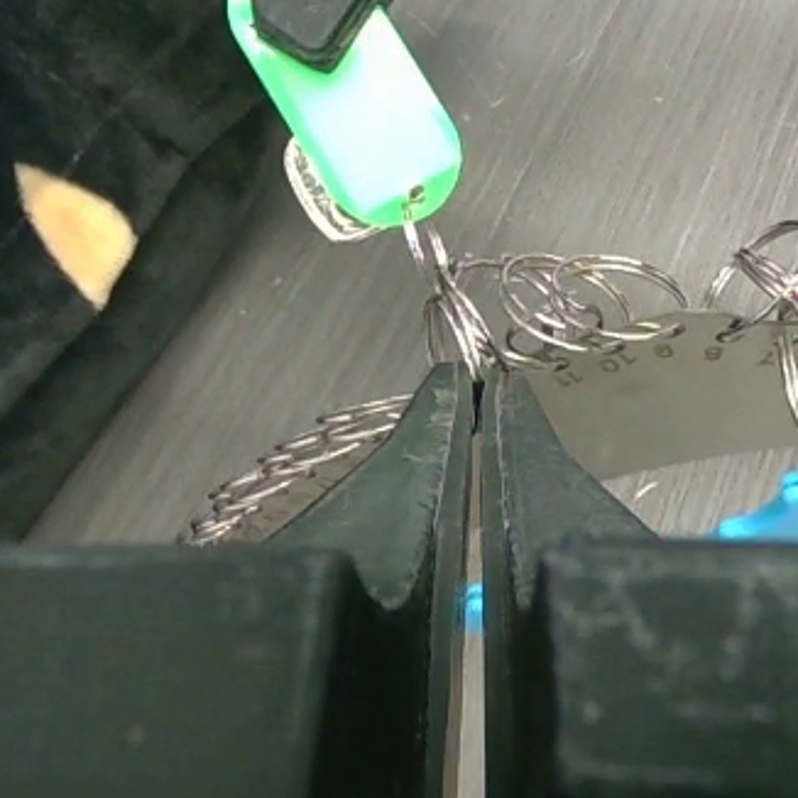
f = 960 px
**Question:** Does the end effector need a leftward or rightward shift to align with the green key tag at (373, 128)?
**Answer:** Left.

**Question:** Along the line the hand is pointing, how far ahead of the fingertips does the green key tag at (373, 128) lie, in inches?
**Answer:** 1.1 inches.

